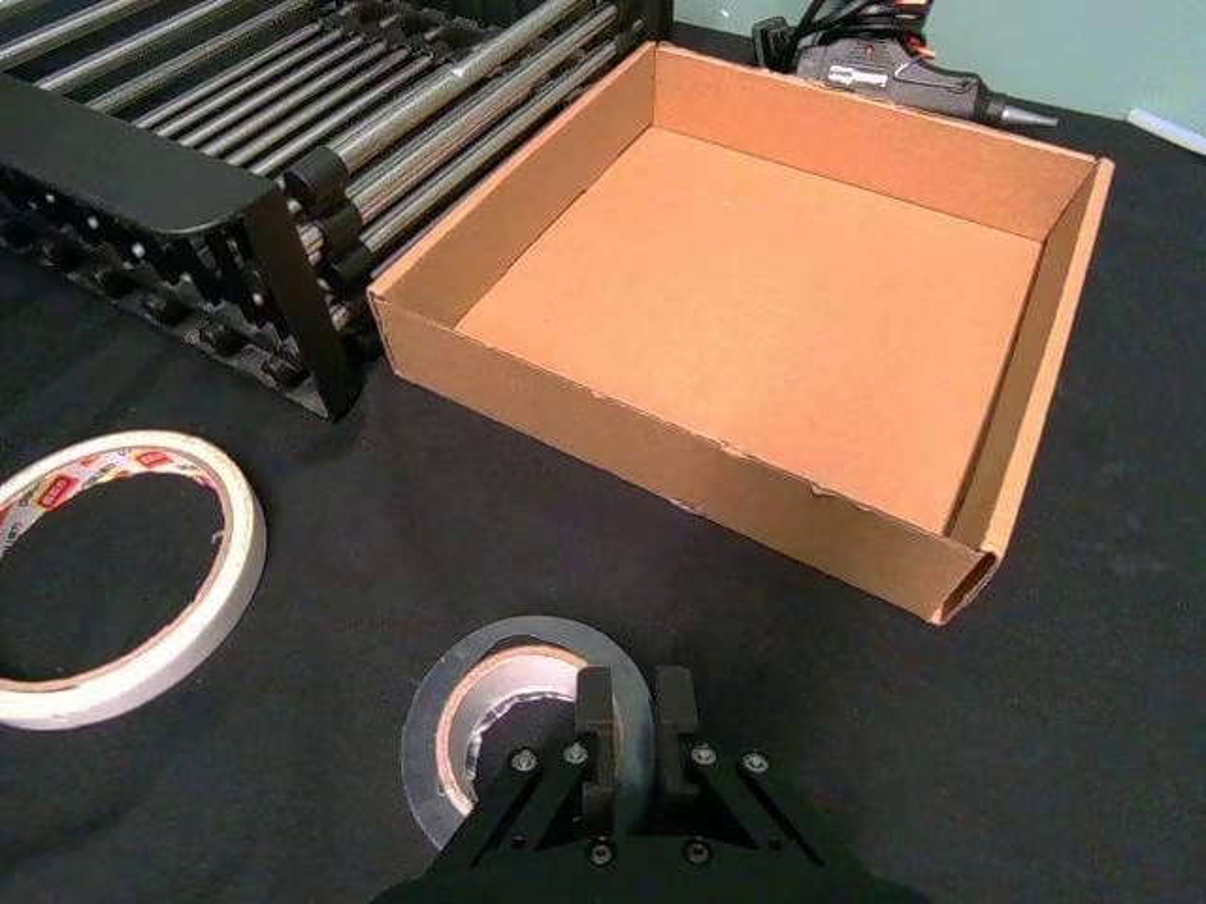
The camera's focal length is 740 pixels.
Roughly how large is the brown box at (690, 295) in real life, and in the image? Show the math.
Physical size ≈ 20.1 cm
Edge pixels: (440, 223), (1048, 399)
Apparent size = sqrt((1048 - 440)^2 + (399 - 223)^2) = 633 px
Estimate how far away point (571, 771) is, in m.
0.149
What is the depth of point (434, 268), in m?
0.258
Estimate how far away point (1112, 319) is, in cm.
28.5
